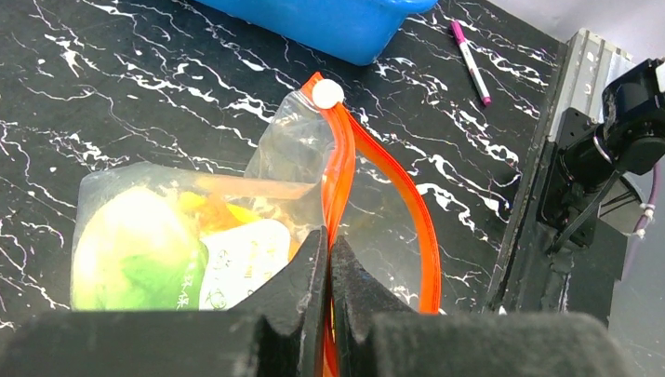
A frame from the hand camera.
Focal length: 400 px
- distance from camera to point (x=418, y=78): 51.6 cm.
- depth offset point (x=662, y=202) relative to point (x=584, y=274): 8.4 cm.
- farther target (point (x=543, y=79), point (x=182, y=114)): Point (x=543, y=79).
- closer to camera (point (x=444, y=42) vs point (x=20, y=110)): Point (x=20, y=110).
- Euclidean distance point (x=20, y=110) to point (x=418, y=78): 43.0 cm.
